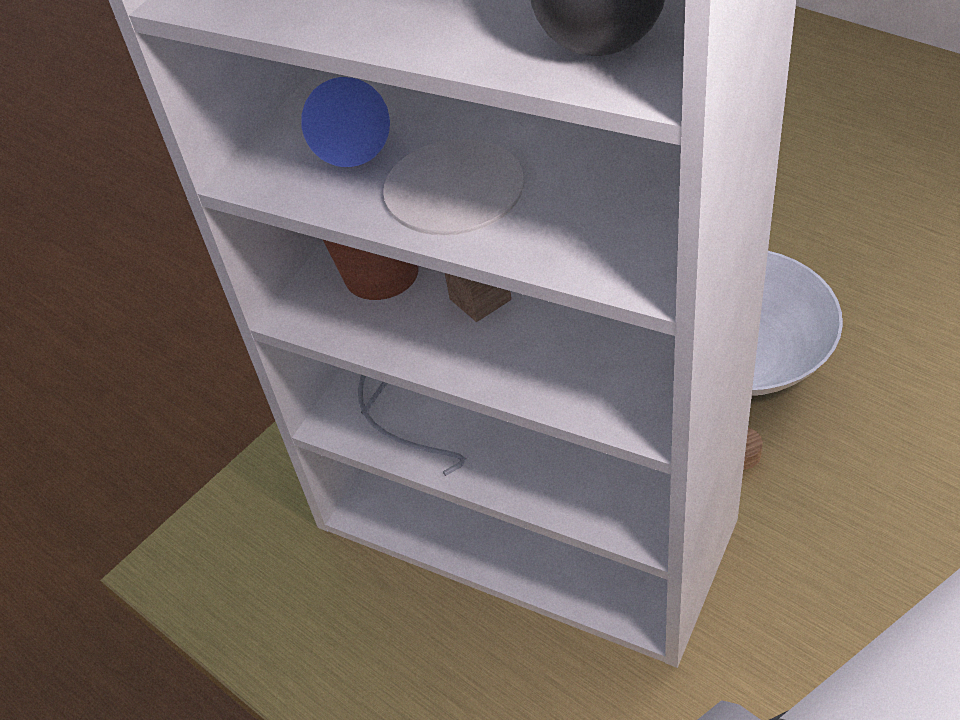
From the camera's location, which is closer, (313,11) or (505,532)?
(313,11)

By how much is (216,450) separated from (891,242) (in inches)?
59.65

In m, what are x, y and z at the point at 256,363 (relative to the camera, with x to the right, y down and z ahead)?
(-0.173, 0.003, 0.862)

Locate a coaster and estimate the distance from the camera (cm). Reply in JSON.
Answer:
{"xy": [453, 187], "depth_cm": 70.2}

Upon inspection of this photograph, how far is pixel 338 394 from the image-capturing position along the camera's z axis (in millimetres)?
954

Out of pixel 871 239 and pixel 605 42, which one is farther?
pixel 871 239

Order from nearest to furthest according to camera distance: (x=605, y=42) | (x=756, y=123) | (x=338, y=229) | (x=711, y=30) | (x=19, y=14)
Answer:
1. (x=711, y=30)
2. (x=605, y=42)
3. (x=756, y=123)
4. (x=338, y=229)
5. (x=19, y=14)

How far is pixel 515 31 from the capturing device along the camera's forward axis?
580mm

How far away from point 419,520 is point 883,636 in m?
0.69

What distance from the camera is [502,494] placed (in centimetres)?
86.7

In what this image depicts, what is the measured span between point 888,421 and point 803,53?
1.987 ft

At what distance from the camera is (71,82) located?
3.30 metres

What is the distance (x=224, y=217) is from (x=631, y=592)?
46.0 centimetres

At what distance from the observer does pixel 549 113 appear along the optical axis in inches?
21.39

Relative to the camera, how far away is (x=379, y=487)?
1.05 metres

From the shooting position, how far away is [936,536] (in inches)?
37.84

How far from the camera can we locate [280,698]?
0.93 metres

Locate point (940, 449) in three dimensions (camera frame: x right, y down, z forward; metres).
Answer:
(0.421, 0.082, 1.020)
